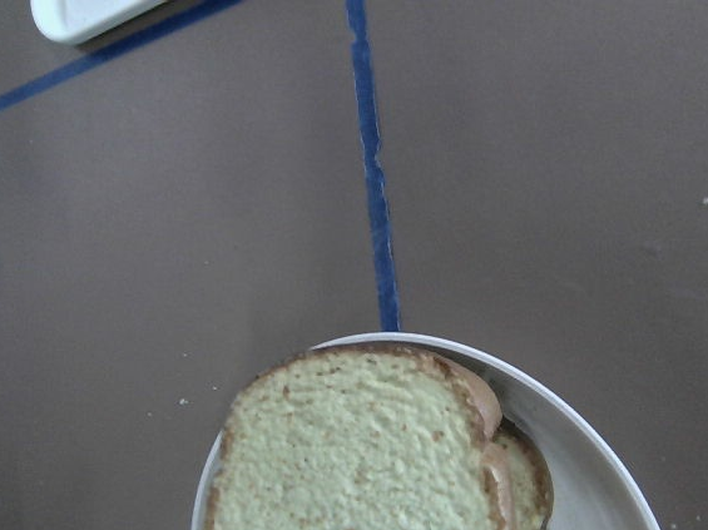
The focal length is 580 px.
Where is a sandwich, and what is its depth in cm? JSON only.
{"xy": [376, 476], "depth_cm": 19.0}
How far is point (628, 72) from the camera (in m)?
0.222
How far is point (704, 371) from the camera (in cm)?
20.8
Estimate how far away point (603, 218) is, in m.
0.224
